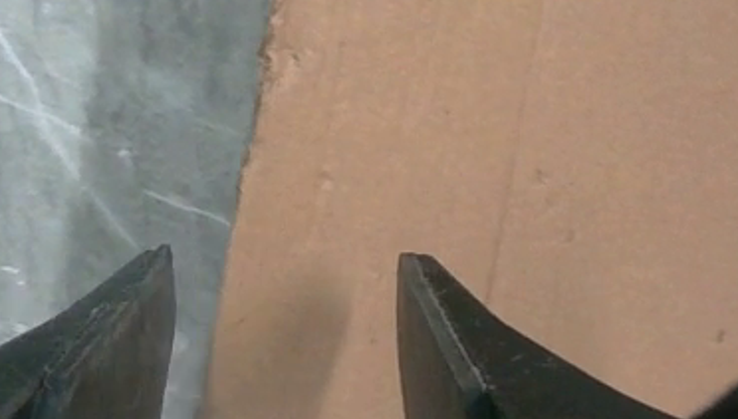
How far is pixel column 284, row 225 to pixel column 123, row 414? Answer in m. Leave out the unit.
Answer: 0.062
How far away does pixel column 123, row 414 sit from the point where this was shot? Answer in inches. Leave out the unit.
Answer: 4.1
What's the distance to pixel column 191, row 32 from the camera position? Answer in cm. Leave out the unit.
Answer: 22.0
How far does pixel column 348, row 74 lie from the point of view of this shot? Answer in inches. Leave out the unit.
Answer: 6.3
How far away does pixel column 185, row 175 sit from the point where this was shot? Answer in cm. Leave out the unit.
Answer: 22.4
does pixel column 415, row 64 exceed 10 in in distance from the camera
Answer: No.
